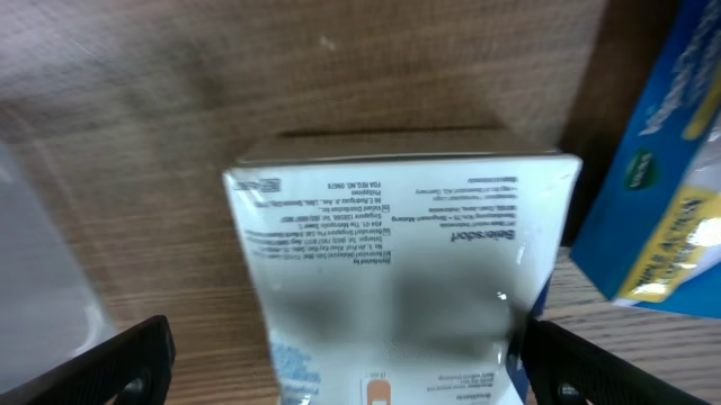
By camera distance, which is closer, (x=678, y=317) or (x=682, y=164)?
(x=682, y=164)

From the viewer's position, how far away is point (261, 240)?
83mm

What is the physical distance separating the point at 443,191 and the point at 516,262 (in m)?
0.025

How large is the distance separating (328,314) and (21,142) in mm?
122

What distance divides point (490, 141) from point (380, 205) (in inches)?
1.65

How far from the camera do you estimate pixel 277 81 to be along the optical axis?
4.45 inches

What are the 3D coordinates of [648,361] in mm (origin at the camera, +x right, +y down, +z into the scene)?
(119, 66, 148)

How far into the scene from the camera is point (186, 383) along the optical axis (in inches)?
6.39

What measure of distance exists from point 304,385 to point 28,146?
0.123 metres

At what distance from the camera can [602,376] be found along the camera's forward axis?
67 mm

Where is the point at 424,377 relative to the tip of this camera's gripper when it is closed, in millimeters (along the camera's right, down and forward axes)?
(18, 12, 1)

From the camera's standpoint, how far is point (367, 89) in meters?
0.113

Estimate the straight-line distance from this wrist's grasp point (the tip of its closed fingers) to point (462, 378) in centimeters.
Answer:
3.0

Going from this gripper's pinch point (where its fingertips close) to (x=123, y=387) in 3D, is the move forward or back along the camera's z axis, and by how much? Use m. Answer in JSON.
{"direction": "back", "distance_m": 0.020}

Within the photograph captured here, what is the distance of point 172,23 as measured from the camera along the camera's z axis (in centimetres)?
10.8

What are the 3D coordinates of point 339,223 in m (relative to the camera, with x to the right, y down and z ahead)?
(-0.004, 0.005, 0.081)

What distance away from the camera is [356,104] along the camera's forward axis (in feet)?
0.376

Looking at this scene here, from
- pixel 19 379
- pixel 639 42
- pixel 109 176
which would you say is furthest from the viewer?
pixel 19 379

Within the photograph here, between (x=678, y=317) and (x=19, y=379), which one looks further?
(x=19, y=379)

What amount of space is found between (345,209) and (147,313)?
0.117 metres

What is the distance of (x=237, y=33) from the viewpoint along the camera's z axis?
0.109m

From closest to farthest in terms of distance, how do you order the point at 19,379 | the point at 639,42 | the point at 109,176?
the point at 639,42, the point at 109,176, the point at 19,379

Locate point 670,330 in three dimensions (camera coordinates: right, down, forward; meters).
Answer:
(0.123, 0.051, 0.142)

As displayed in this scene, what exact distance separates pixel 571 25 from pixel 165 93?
4.91 inches

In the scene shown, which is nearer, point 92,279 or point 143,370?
point 143,370

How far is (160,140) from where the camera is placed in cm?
12.2

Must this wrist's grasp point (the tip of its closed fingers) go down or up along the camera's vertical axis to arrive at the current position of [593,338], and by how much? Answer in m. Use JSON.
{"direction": "down", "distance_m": 0.020}
